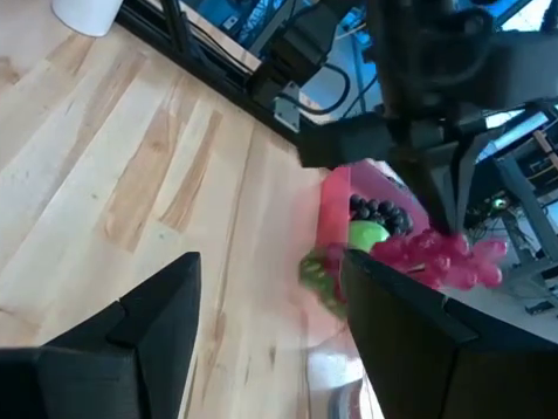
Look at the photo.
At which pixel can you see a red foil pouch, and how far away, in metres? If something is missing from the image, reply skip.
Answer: skip
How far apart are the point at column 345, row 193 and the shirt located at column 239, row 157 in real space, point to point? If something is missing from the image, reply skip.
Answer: skip
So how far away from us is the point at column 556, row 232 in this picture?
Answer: 3.139 m
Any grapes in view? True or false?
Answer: true
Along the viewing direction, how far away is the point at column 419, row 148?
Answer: 0.260 m
